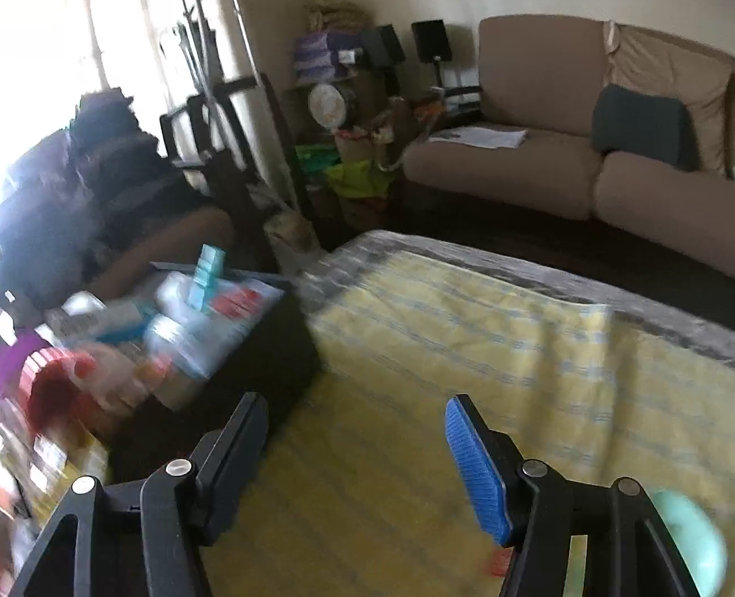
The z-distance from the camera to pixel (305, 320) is 0.336 m.
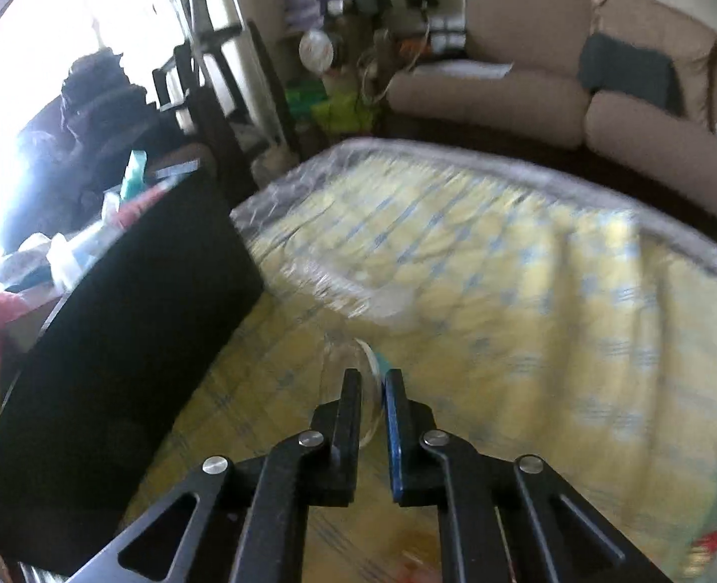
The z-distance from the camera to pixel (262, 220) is 0.339 m.
